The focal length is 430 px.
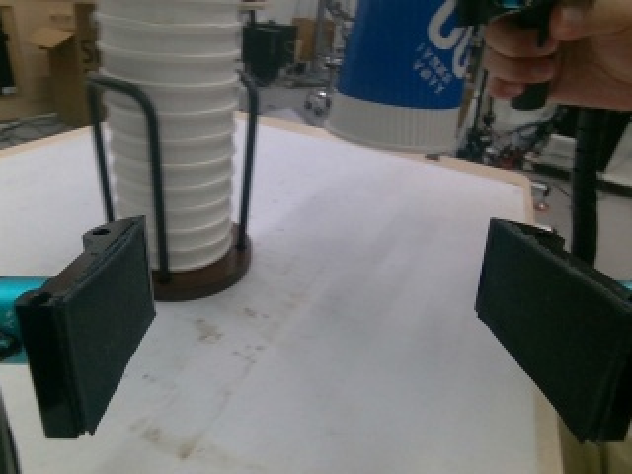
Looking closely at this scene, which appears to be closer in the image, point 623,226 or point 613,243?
point 613,243

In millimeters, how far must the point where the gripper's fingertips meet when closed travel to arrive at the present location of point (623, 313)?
67

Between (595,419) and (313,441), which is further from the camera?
(313,441)

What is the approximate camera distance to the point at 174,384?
20.6cm

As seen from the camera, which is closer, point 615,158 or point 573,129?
point 573,129

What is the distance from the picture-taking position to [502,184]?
54.4cm

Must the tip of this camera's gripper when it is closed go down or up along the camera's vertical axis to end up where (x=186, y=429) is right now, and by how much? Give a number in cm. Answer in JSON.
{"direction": "down", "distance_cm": 8.0}

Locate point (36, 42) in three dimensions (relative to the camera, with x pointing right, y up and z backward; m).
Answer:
(-1.498, 1.046, -2.140)

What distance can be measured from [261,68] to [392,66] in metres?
3.973

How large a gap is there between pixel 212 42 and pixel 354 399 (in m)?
0.196

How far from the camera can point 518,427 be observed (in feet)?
0.719

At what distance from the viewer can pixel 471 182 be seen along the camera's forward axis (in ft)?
1.750

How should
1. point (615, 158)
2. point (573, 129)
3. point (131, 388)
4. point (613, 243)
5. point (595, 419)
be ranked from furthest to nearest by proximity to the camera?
point (615, 158)
point (573, 129)
point (613, 243)
point (131, 388)
point (595, 419)

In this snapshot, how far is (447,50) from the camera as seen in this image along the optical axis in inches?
8.48

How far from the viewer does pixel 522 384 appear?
24.6 centimetres

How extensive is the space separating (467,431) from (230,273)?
0.528 ft

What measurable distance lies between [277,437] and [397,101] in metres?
0.172

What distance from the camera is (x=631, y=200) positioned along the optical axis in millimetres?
2534

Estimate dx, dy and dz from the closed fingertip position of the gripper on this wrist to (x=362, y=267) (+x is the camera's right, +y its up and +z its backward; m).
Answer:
(0.034, -0.017, -0.215)

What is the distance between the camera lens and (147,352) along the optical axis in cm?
22.1

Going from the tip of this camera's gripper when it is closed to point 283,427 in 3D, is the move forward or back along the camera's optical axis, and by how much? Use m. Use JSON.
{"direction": "forward", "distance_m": 0.083}

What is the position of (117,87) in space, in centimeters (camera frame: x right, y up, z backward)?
(-10.1, 7.6, -20.7)

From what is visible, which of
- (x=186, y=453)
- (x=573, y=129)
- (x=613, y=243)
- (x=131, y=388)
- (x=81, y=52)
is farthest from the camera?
(x=573, y=129)

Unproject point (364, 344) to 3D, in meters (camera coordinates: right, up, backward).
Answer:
(0.027, -0.063, -0.254)

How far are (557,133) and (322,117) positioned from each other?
5.006 feet

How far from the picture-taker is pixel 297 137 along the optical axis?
61.1cm

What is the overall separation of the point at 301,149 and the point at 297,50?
4043mm
